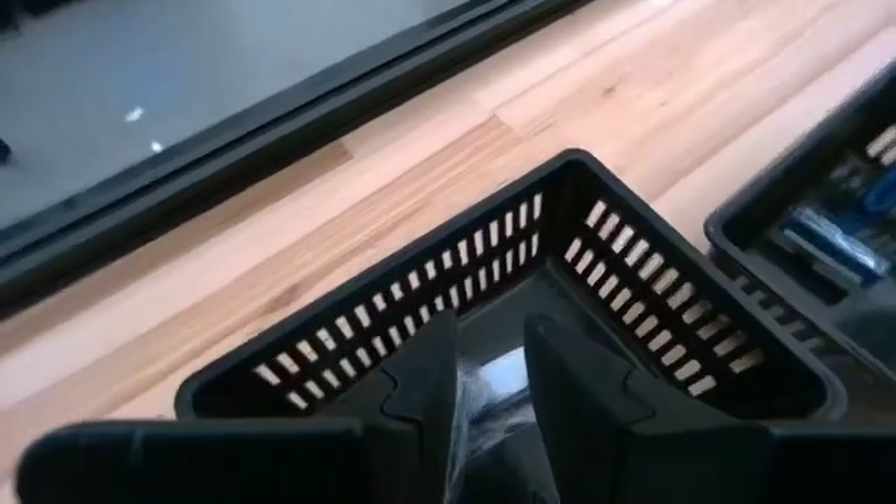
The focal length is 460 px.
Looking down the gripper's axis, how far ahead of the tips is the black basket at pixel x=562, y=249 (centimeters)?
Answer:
approx. 8.7 centimeters
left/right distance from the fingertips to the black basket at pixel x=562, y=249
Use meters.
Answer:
right: 0.037 meters
